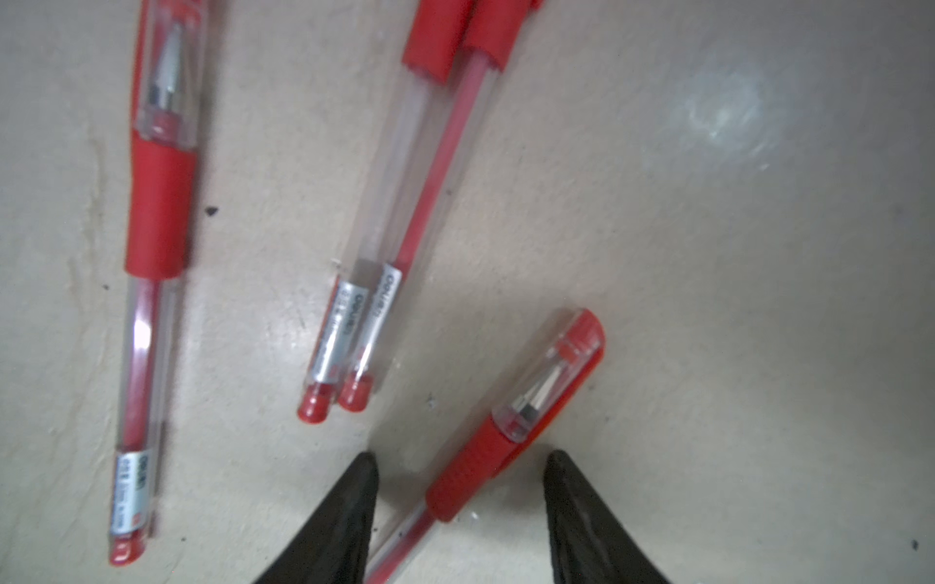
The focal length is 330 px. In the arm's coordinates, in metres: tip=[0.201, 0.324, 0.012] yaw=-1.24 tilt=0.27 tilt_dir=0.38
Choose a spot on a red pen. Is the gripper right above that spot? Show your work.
Red pen: pixel (556, 374)
Spot straight below the gripper: (458, 476)
Gap right in the image ≈ 0.026 m
Gap up in the image ≈ 0.030 m
Image right, in the arm's axes = (cos(yaw), sin(yaw)) = (cos(-1.24), sin(-1.24)) = (0.325, -0.946)
Image up, in the arm's axes = (-sin(yaw), cos(yaw)) = (0.946, 0.325)
Move = gap right · image right + gap up · image up = 0.026 · (0.325, -0.946) + 0.030 · (0.946, 0.325) = (0.037, -0.015) m
Target = tip + move = (0.201, 0.324) + (0.037, -0.015) = (0.238, 0.309) m
Length of the move = √(0.037² + (-0.015)²) = 0.040 m
Lined up (within 0.02 m)? 0.040 ≥ 0.02, so no
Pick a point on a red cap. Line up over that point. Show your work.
Red cap: pixel (439, 23)
Spot straight below the gripper: (458, 476)
Gap right in the image ≈ -0.003 m
Gap up in the image ≈ 0.104 m
Image right, in the arm's axes = (cos(yaw), sin(yaw)) = (cos(-1.24), sin(-1.24)) = (0.325, -0.946)
Image up, in the arm's axes = (-sin(yaw), cos(yaw)) = (0.946, 0.325)
Move = gap right · image right + gap up · image up = -0.003 · (0.325, -0.946) + 0.104 · (0.946, 0.325) = (0.097, 0.037) m
Target = tip + move = (0.201, 0.324) + (0.097, 0.037) = (0.298, 0.361) m
Length of the move = √(0.097² + 0.037²) = 0.104 m
Lined up to begin with (within 0.02 m)? 0.104 ≥ 0.02, so no
